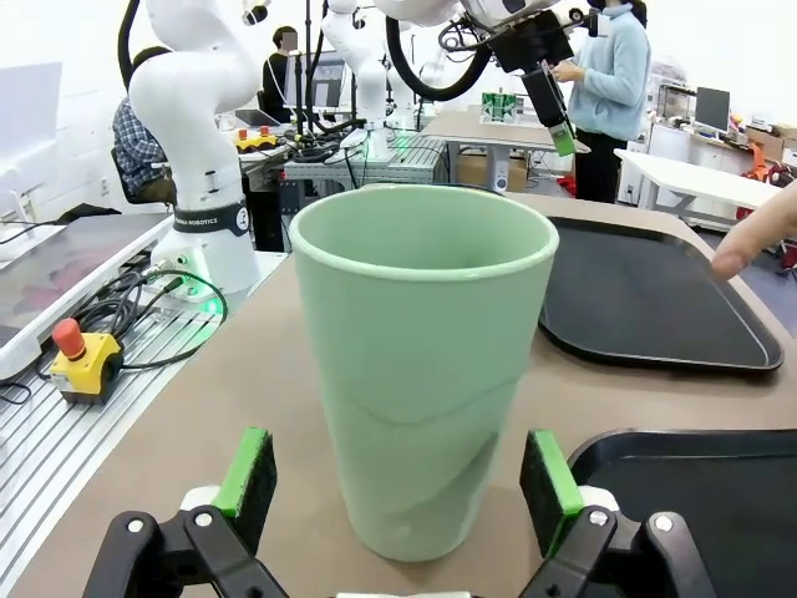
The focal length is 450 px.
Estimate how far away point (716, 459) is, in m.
0.236
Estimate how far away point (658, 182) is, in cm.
103.5
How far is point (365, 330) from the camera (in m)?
0.122
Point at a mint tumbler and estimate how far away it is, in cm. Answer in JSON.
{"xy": [425, 279], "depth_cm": 10.9}
